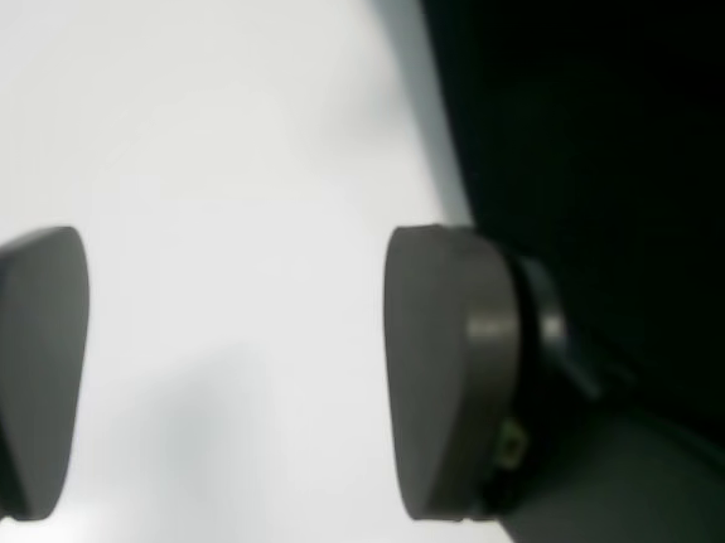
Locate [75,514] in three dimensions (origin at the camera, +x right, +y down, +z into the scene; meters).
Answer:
(-0.085, 0.073, 0.190)

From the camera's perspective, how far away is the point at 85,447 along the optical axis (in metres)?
0.191

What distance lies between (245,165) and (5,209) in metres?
0.077

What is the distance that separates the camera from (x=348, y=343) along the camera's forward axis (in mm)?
186

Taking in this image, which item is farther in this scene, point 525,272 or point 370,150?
point 370,150

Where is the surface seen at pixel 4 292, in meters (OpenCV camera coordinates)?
(-0.045, 0.003, 0.080)

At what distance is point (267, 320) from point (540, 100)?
9.0 cm

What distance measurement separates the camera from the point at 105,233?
19.5 cm

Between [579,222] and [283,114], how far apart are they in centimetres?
8.2

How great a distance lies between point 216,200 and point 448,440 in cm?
12.4

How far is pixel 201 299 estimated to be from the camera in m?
0.191

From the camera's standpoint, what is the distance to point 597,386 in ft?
0.257

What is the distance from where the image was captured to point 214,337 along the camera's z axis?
190mm

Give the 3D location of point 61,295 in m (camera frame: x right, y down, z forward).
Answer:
(-0.047, 0.004, 0.101)

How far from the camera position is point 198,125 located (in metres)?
0.194

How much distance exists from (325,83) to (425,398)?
0.119 m

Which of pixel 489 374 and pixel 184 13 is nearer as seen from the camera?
pixel 489 374

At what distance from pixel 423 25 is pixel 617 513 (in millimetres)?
145

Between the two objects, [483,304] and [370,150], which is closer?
[483,304]

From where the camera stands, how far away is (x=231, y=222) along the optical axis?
191 millimetres

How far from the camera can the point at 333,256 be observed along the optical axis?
0.617 ft
